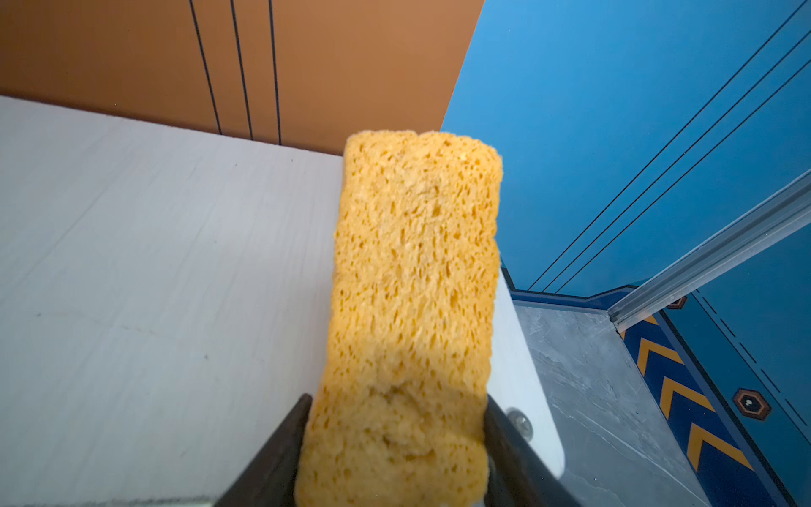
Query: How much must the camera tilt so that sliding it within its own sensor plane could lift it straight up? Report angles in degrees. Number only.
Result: 47
